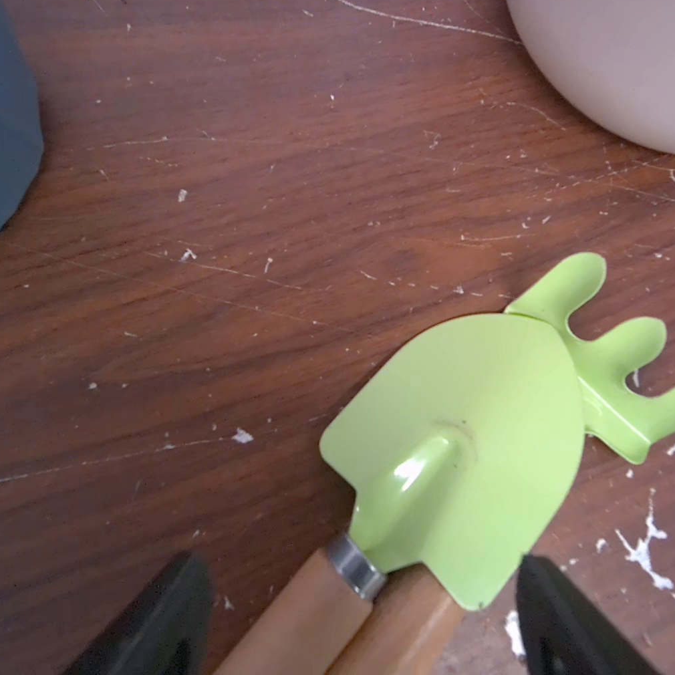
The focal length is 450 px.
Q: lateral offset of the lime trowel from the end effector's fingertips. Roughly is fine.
right by 3 centimeters

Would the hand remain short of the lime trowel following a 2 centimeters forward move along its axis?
yes

